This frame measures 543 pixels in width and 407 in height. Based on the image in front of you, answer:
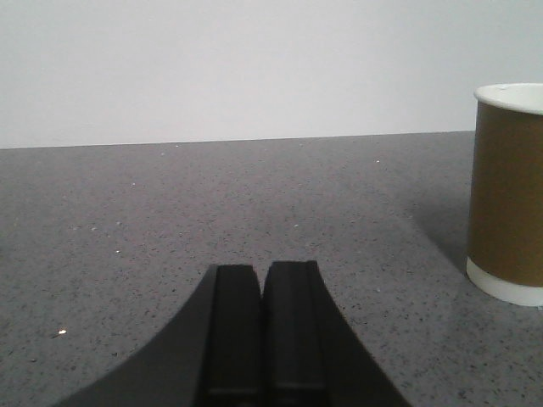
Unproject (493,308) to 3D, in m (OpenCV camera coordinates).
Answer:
(0.156, 0.082, 0.284)

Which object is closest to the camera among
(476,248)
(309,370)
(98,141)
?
(309,370)

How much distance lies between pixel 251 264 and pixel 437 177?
0.28 m

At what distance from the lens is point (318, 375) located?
0.07 meters

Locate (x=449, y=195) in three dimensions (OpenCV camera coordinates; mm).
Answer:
(200, 10, 448)

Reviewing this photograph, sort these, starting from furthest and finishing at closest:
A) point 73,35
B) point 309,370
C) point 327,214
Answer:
1. point 73,35
2. point 327,214
3. point 309,370

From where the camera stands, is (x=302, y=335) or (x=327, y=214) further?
(x=327, y=214)

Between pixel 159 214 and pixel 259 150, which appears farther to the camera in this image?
pixel 259 150

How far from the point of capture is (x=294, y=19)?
59.0 cm

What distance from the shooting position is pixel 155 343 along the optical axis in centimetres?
7.8

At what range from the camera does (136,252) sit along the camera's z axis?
0.35m

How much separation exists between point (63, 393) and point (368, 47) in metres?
0.56

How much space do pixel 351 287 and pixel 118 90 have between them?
1.528ft

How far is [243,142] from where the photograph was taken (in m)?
0.64

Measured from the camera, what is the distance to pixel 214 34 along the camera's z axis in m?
0.59

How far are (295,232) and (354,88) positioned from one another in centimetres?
33.2

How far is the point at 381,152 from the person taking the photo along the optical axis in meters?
0.58

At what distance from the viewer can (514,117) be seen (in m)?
0.24

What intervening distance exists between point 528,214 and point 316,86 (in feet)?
1.36

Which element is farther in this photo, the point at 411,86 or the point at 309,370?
the point at 411,86

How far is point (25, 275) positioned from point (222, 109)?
14.98 inches

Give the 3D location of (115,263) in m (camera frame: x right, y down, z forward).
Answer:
(-0.116, 0.062, 0.340)

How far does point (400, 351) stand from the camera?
9.78 inches
